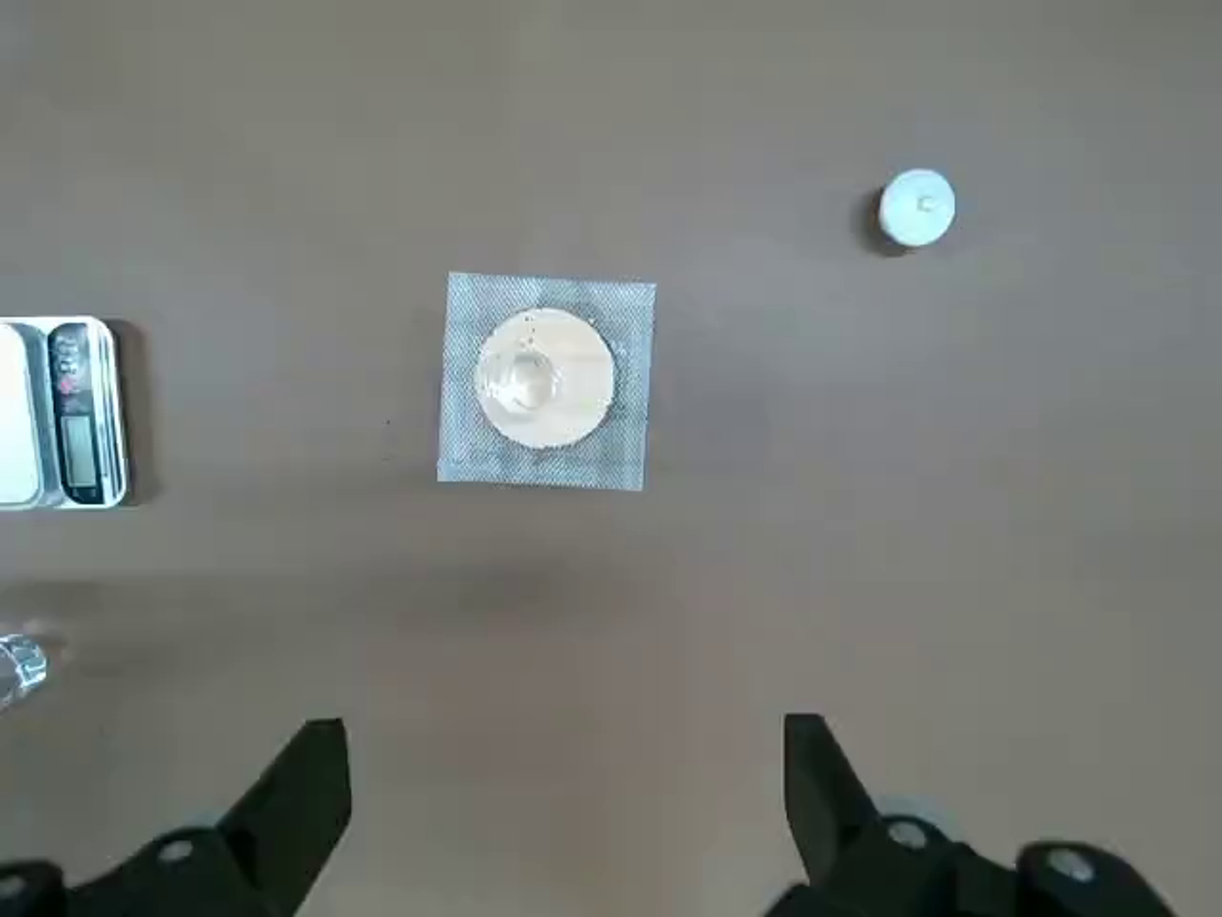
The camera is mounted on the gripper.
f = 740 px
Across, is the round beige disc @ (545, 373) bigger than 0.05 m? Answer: Yes.
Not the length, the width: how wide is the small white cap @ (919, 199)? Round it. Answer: 0.05 m.
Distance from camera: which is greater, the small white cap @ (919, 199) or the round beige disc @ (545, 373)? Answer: The small white cap.
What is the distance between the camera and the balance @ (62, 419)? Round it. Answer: 0.57 m.
